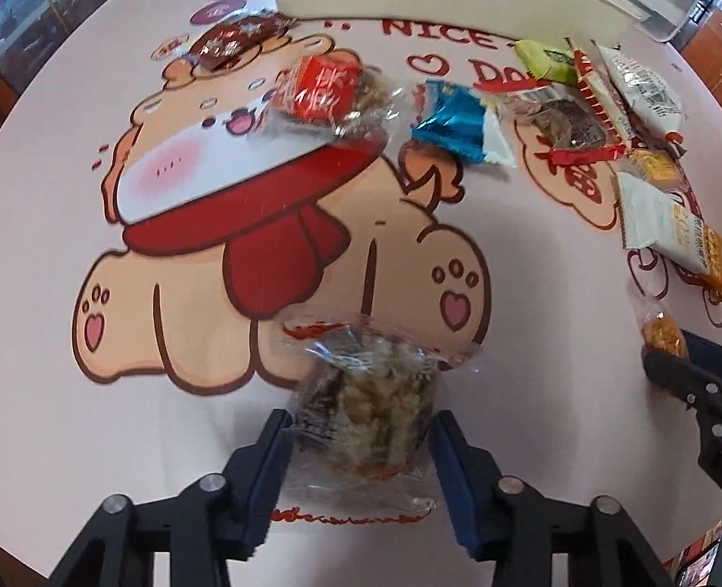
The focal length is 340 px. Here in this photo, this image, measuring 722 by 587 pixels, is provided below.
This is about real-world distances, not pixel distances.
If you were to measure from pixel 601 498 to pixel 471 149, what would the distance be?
140mm

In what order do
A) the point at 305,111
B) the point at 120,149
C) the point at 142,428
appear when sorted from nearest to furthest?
the point at 142,428 < the point at 305,111 < the point at 120,149

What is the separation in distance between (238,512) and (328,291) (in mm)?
94

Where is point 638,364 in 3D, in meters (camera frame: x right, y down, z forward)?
(0.151, 0.033, 0.137)

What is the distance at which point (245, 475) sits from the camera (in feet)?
0.246

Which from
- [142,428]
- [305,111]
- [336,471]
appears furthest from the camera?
[305,111]

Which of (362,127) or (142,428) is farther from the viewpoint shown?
(362,127)

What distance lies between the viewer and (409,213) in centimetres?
15.3

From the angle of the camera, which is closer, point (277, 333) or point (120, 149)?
point (277, 333)

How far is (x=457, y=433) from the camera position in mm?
94

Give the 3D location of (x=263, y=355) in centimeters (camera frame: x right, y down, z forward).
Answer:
(-3.9, 2.4, 13.2)

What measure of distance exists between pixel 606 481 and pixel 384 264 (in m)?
0.156

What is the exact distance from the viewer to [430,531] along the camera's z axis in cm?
11.3

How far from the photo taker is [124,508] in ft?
0.178

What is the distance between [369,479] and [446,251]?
0.100 meters

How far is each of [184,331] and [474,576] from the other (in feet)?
0.557

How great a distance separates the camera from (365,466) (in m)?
0.095

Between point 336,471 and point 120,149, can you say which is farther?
point 120,149

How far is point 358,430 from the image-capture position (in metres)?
0.096

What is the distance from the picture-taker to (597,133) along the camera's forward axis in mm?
159

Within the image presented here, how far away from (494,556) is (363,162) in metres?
0.165

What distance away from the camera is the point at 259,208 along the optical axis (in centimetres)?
15.2

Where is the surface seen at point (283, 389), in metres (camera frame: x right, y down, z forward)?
(-0.030, 0.037, 0.129)
